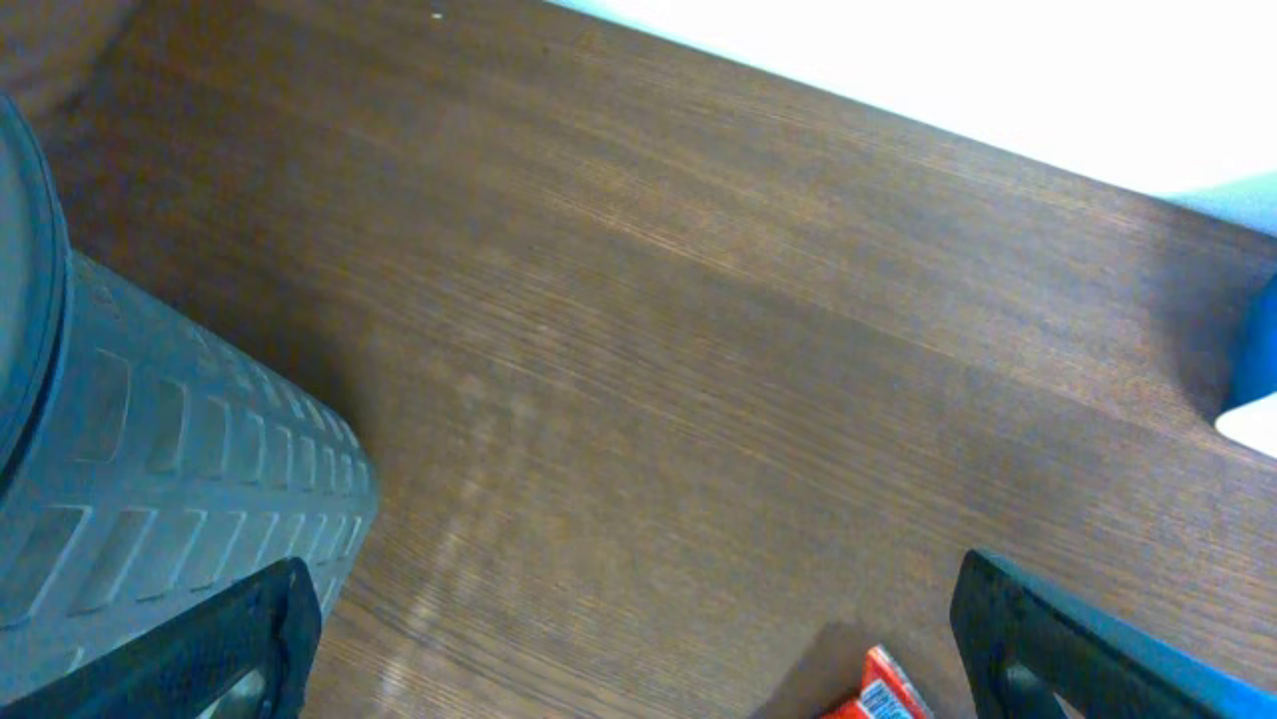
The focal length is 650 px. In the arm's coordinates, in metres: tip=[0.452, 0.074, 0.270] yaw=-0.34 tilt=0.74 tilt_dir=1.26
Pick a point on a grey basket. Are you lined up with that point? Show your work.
Grey basket: pixel (140, 480)
Where the gripper would land, going straight down: (653, 561)
Offset right in the picture ≈ -0.133 m
Offset up in the picture ≈ 0.022 m
Picture right, in the arm's axes = (cos(yaw), sin(yaw)) = (cos(-0.34), sin(-0.34)) = (0.943, -0.333)
Picture up, in the arm's axes = (-sin(yaw), cos(yaw)) = (0.333, 0.943)
Move = offset right × picture right + offset up × picture up = -0.133 × (0.943, -0.333) + 0.022 × (0.333, 0.943) = (-0.118, 0.065) m
New position = tip + move = (0.452, 0.074) + (-0.118, 0.065) = (0.334, 0.139) m
Distance to move = √((-0.118)² + 0.065²) = 0.135 m
Lined up (within 0.02 m)? 0.135 ≥ 0.02, so no
